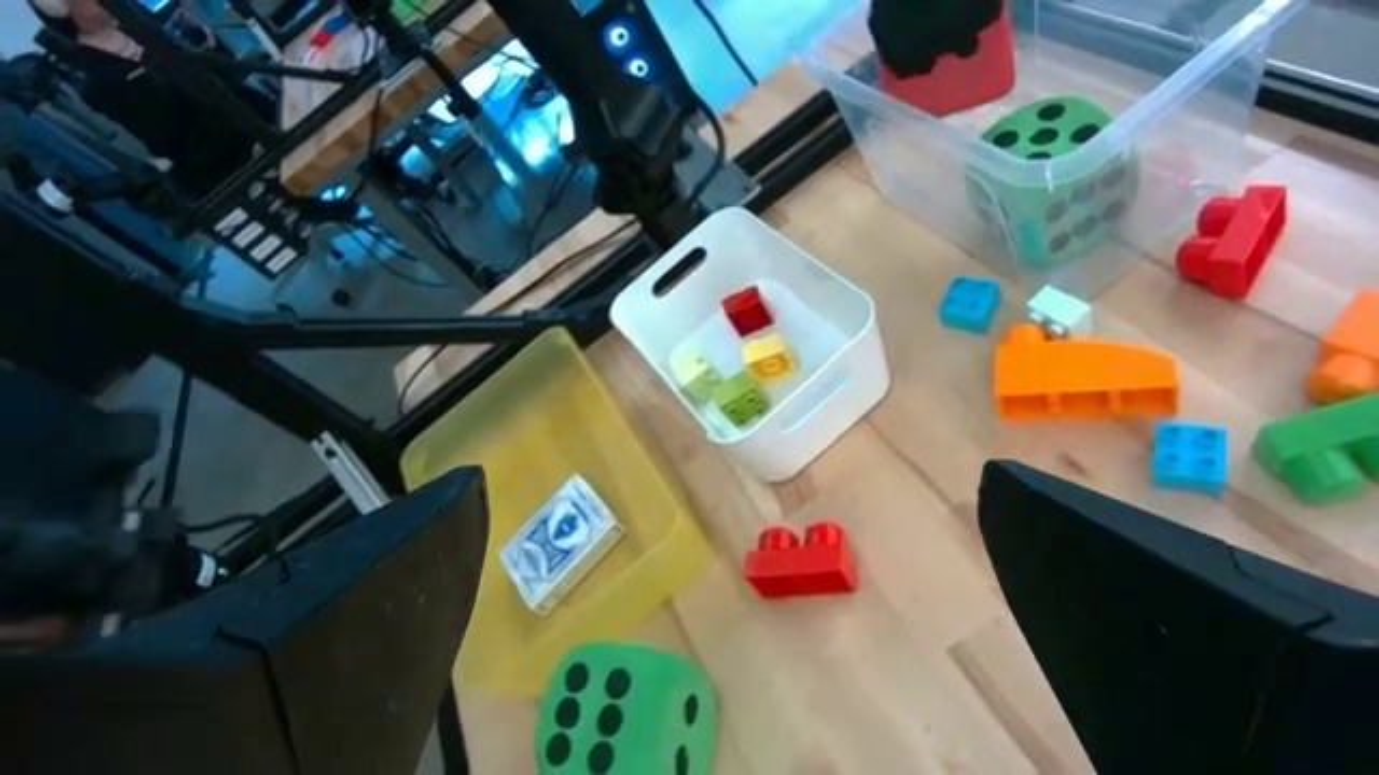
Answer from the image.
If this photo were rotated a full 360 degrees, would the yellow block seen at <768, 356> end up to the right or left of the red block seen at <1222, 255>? Left.
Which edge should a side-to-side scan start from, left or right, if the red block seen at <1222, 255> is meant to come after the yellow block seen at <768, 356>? Left.
